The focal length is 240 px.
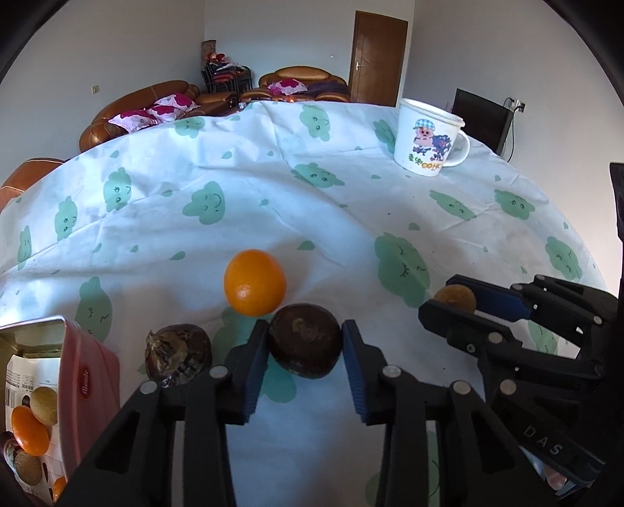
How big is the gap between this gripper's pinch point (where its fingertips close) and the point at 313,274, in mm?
44

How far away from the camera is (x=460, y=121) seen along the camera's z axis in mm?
234

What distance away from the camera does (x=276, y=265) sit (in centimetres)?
13.6

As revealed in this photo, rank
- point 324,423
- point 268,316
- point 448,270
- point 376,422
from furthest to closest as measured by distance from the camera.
point 448,270 > point 268,316 > point 324,423 > point 376,422

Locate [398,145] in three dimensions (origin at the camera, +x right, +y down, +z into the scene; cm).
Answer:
(13.3, -17.3, 29.0)

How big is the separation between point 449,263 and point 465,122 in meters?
1.903

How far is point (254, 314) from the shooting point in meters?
0.127

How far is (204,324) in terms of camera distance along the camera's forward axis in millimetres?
132

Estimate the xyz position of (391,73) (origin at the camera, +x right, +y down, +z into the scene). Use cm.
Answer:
(143.9, -324.3, 280.9)

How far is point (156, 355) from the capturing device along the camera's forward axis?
0.095 m

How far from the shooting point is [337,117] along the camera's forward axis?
0.303 m

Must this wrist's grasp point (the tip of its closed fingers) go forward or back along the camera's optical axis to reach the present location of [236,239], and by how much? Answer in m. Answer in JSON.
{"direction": "forward", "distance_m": 0.051}

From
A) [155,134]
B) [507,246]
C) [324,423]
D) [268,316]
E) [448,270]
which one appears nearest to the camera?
[324,423]

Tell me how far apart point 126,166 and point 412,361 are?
353 mm

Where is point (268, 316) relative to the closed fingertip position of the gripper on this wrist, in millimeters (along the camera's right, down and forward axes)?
(-22, -6, 8)

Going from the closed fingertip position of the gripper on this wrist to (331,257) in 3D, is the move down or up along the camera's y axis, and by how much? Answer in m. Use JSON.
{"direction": "up", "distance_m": 0.041}

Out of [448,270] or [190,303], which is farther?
[448,270]

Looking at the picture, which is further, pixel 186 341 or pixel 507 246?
pixel 507 246

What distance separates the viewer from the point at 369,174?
26.8 centimetres

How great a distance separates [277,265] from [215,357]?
6.4 centimetres

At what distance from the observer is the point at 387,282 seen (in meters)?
0.157

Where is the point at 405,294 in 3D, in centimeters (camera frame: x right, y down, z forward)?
(6.8, 1.8, 15.0)

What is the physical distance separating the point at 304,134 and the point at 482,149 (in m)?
0.299

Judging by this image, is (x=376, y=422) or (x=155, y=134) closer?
(x=376, y=422)

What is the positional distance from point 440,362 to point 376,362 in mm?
69

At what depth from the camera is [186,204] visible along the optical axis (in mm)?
214

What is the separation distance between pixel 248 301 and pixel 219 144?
0.747 ft
